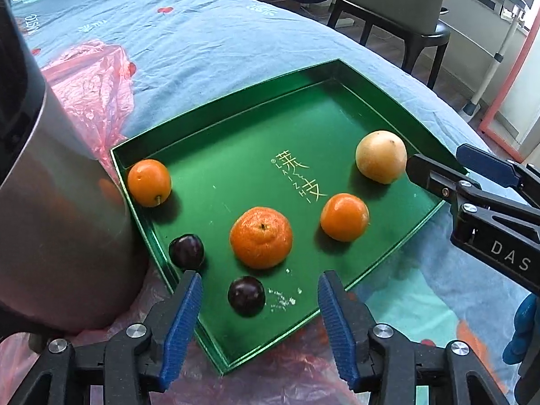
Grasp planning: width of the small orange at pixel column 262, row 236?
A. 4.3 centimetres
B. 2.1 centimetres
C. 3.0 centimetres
A
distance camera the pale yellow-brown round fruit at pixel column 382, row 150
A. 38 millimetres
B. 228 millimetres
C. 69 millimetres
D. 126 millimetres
B
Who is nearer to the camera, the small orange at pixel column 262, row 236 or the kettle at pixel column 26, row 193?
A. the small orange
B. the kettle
B
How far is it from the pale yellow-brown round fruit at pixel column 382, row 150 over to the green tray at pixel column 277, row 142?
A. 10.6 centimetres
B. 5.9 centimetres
A
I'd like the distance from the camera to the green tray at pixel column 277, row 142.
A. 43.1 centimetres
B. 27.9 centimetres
B
